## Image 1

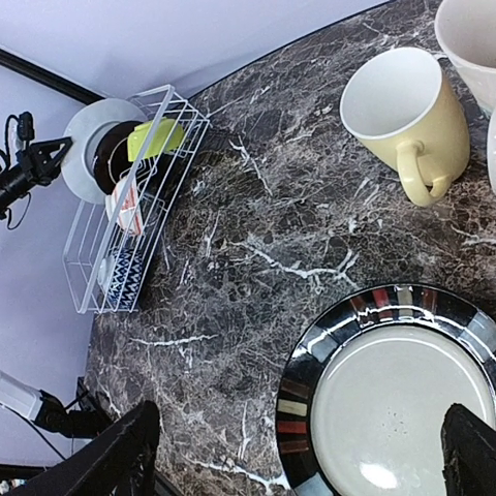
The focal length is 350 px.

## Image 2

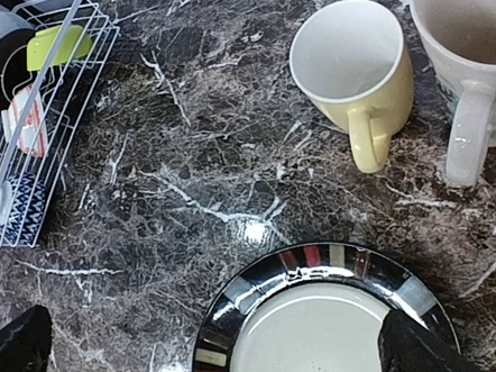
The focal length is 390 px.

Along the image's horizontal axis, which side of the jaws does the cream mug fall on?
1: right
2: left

1: right

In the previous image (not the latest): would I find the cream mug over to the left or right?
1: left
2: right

2: right

